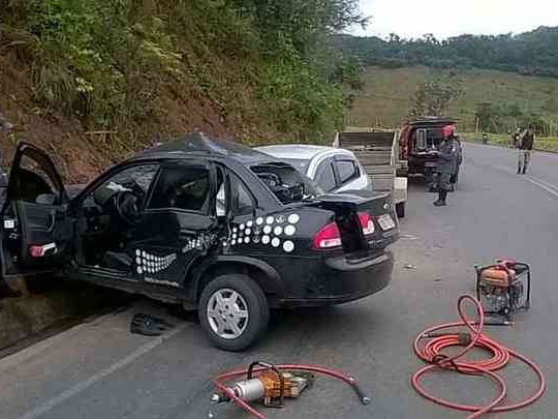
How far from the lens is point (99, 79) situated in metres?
11.7

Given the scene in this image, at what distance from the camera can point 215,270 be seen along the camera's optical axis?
5968 millimetres

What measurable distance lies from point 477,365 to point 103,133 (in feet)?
26.5

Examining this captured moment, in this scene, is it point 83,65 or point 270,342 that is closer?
point 270,342

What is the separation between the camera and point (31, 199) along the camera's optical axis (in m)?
6.39

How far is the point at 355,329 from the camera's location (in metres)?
6.42

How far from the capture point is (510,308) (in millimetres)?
6755

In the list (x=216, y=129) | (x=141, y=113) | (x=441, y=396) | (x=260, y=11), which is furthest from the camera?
(x=260, y=11)

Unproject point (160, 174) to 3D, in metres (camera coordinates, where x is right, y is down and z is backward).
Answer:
(-1.11, -0.33, -6.43)

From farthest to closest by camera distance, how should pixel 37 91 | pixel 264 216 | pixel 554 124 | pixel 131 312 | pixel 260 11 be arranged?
pixel 554 124
pixel 260 11
pixel 37 91
pixel 131 312
pixel 264 216

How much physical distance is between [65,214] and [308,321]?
2526mm

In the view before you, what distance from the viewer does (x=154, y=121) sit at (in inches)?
535

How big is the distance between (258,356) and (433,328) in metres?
1.81

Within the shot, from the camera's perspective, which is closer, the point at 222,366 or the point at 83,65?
the point at 222,366

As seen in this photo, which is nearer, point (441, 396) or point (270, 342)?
point (441, 396)

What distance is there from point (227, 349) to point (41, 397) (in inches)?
62.5

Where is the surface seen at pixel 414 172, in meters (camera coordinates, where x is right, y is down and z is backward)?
(4.26, -1.17, -21.59)

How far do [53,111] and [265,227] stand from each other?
245 inches

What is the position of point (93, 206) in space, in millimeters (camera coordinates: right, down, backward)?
(-1803, -30, -6680)

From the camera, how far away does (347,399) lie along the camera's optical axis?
4.79 meters

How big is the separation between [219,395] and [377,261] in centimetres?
211

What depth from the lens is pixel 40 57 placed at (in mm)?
10664

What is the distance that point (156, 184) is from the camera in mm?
6451
